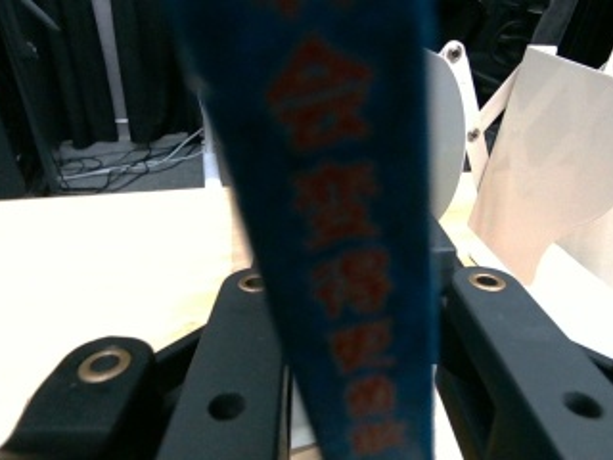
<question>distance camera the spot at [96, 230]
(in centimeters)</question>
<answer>31.8 centimeters</answer>
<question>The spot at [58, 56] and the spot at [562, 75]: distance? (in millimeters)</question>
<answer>1902 millimeters</answer>
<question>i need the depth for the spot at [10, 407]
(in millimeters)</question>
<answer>198 millimeters</answer>
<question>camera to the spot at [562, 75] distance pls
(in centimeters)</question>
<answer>22.4 centimeters</answer>
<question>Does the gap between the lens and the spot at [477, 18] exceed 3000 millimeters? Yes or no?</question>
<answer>no</answer>
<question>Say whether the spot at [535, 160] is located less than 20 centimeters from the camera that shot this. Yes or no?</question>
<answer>no</answer>
